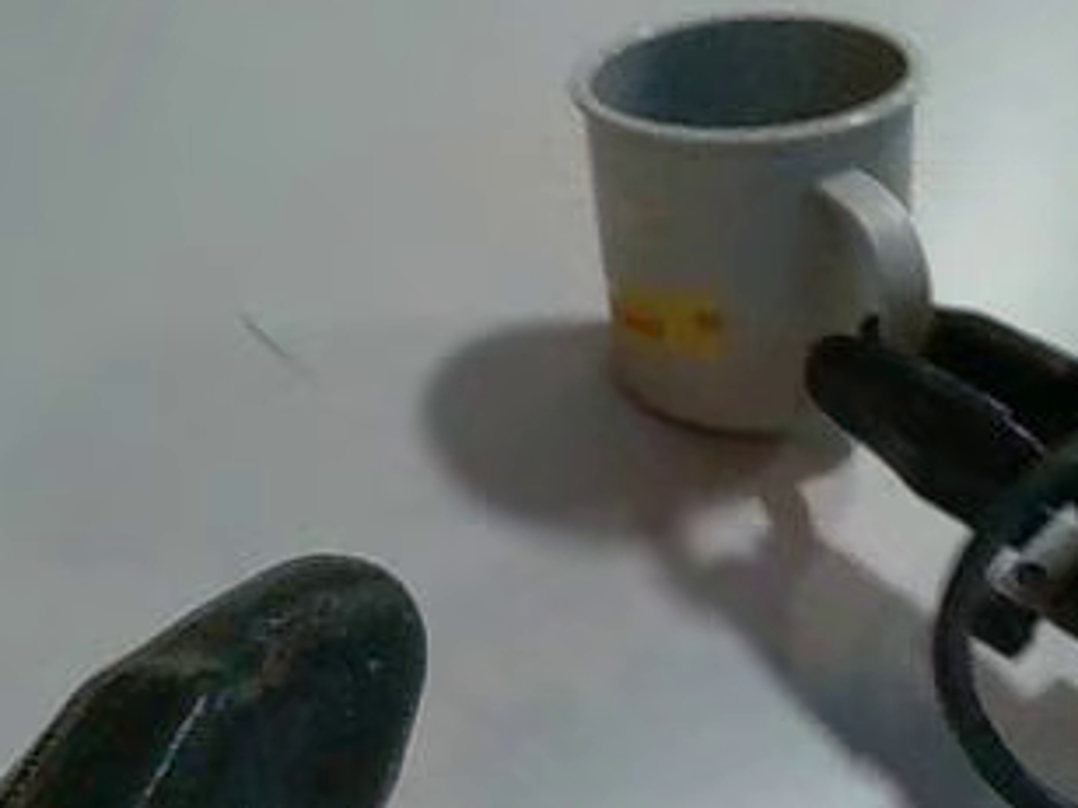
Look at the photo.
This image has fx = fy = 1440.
[request] wondering how long the mug is
Round it.
[reply] 10 cm
[request] Where along the depth axis is the mug, counting from the camera? Round it.
[reply] 31 cm
